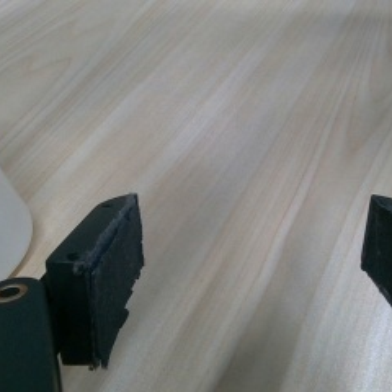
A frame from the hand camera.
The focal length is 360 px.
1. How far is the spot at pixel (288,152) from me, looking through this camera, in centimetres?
Roughly 17.3 cm
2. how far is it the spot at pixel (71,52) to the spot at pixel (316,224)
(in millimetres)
Roughly 172 mm
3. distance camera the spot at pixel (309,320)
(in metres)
Roughly 0.134 m
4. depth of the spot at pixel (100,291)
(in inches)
Roughly 2.8 in
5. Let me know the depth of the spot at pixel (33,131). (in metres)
Roughly 0.187 m
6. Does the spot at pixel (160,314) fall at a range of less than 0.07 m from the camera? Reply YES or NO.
NO
